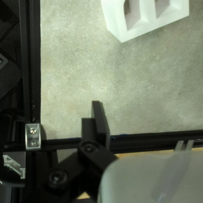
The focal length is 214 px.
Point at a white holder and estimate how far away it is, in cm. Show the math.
Position in the image: (145, 27)
Edges: (104, 18), (182, 18)
Apparent size = 182 - 104 = 78 px
Real size ≈ 7.0 cm
Distance = focal length * real size / apparent size = 214 * 7.0 / 78 = 19.2 cm
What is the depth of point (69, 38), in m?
0.224
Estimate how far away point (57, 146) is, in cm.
28.9
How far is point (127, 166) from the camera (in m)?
0.077
